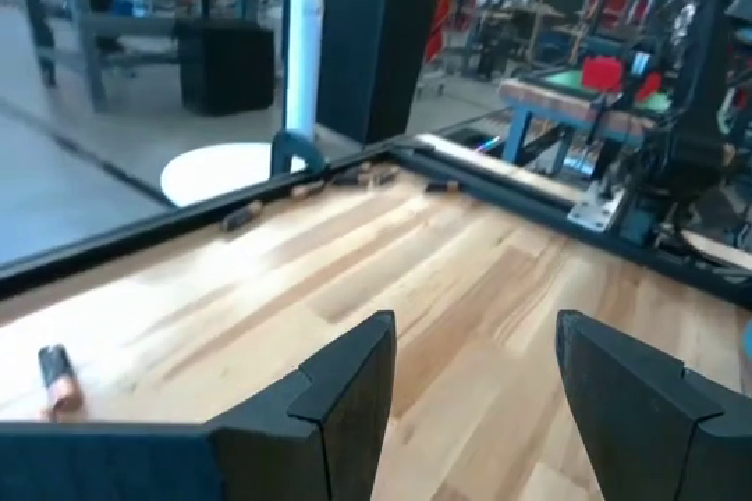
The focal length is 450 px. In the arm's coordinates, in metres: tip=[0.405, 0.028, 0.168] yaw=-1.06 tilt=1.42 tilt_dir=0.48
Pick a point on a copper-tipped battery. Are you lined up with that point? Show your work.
Copper-tipped battery: at (59, 377)
Going straight down, the gripper lands: below the picture
Offset right in the picture: about -0.204 m
Offset up in the picture: about 0.105 m
Picture right, in the arm's axes = (cos(yaw), sin(yaw)) = (cos(-1.06), sin(-1.06)) = (0.489, -0.872)
Picture up, in the arm's axes = (-sin(yaw), cos(yaw)) = (0.872, 0.489)
Move = offset right * picture right + offset up * picture up = -0.204 * (0.489, -0.872) + 0.105 * (0.872, 0.489) = (-0.008, 0.229) m
Target = tip + move = (0.405, 0.028) + (-0.008, 0.229) = (0.397, 0.257) m
Length of the move = sqrt((-0.008)^2 + 0.229^2) = 0.229 m
Lined up (within 0.02 m)? 0.229 >= 0.02, so no
